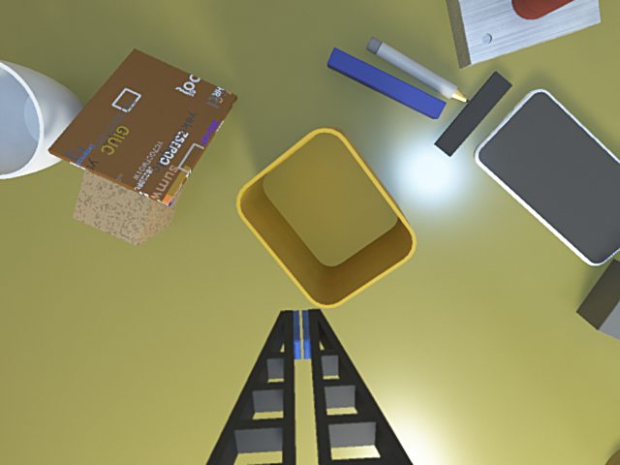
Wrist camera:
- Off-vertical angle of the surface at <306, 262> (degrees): 0 deg
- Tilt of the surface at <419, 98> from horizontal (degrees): 0 deg
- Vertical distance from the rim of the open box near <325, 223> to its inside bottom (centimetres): 8cm
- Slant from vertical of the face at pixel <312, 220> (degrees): 90 deg
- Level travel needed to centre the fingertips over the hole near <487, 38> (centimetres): 17cm
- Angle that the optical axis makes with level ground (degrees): 73 deg
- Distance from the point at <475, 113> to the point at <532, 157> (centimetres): 6cm
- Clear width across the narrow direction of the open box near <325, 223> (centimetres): 9cm
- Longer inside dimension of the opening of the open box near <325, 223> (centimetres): 11cm
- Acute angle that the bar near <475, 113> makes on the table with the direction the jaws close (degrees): 51 deg
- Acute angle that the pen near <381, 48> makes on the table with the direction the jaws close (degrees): 31 deg
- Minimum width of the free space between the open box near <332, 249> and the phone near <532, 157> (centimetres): 7cm
